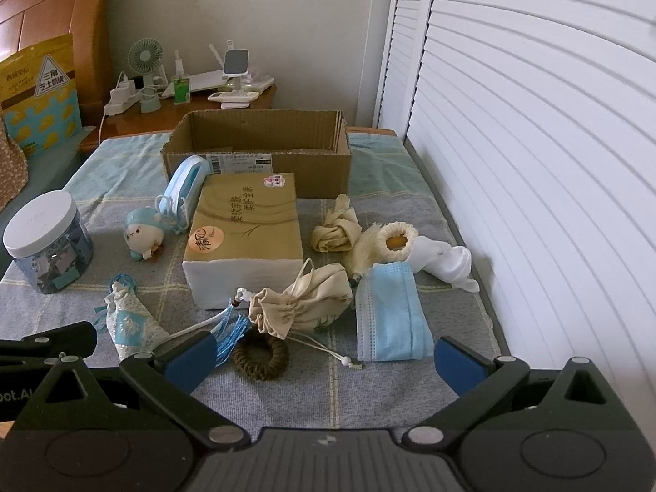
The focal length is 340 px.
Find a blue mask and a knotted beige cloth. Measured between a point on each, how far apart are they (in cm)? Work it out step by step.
Blue mask: pixel (392, 331), depth ~ 25.0 cm
Knotted beige cloth: pixel (319, 296), depth ~ 23.6 cm
Offset across the image ~ 6.2 cm
Depth offset = 25.0 - 23.6 = 1.4 cm
Distance = sqrt(offset across the image**2 + depth offset**2) = sqrt(6.2**2 + 1.4**2) = 6.4 cm
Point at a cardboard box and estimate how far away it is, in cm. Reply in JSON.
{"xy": [228, 142], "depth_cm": 47.4}
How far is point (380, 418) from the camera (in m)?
0.226
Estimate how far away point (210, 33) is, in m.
0.836
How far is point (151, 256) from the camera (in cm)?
31.7
